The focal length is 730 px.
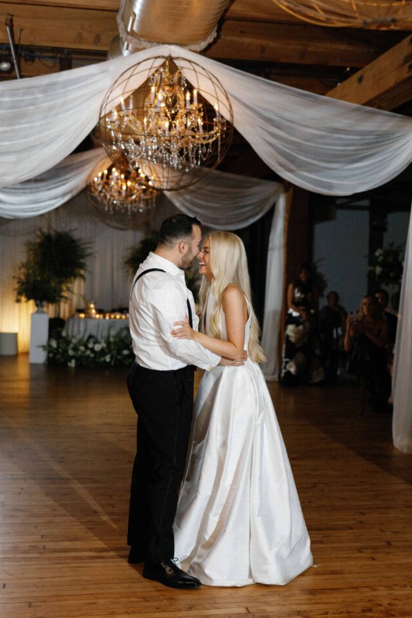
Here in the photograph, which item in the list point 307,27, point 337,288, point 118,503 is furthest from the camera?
point 337,288

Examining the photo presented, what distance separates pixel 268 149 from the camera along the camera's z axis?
504 cm

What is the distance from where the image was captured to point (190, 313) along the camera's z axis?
308 cm

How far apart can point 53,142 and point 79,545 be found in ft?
7.81

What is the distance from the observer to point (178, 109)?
5566mm

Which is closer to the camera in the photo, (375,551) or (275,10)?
(375,551)

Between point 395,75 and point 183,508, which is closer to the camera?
point 183,508

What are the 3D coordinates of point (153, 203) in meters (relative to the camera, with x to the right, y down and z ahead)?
(-0.83, -1.68, 11.70)

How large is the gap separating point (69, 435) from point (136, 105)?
267 cm

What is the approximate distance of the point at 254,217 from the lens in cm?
924

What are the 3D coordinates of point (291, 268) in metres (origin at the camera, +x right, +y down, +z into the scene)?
(1.12, -0.52, 9.60)

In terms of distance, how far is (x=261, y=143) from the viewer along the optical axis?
16.5ft

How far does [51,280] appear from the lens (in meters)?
12.0

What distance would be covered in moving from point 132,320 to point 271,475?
902 millimetres

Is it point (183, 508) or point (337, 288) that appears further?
point (337, 288)

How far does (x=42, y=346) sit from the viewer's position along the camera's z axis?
11074 mm

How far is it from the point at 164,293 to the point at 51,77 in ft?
6.77

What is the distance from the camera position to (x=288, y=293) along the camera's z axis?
9.26 m

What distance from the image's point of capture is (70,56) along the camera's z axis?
23.2 ft

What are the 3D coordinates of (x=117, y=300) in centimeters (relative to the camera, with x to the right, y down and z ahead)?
(-171, -16, 1410)

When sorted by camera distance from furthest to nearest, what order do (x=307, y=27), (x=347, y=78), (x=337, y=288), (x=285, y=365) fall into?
(x=337, y=288) > (x=285, y=365) > (x=347, y=78) > (x=307, y=27)

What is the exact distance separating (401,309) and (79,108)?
2.85 metres

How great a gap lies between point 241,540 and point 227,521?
10cm
